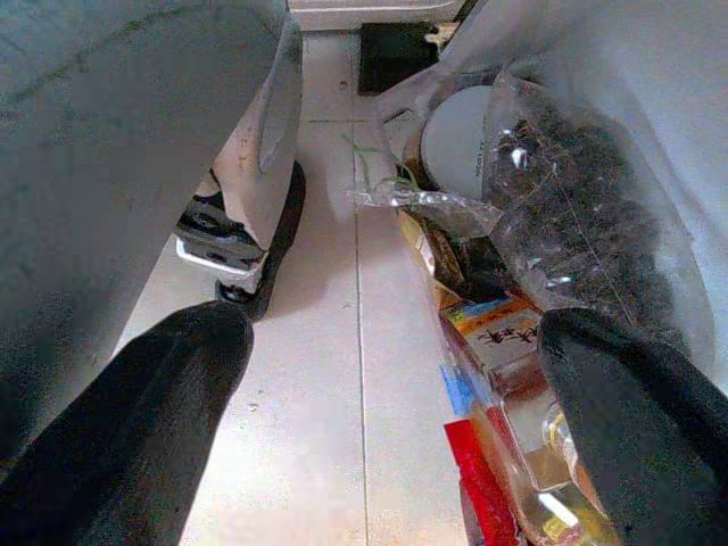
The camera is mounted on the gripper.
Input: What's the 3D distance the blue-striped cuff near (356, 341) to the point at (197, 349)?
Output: No blue-striped cuff in view, so I can't say.
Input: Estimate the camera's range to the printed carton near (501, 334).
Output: I'd estimate 33.5 cm.
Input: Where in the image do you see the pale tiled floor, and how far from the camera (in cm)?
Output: (342, 342), 57.5 cm
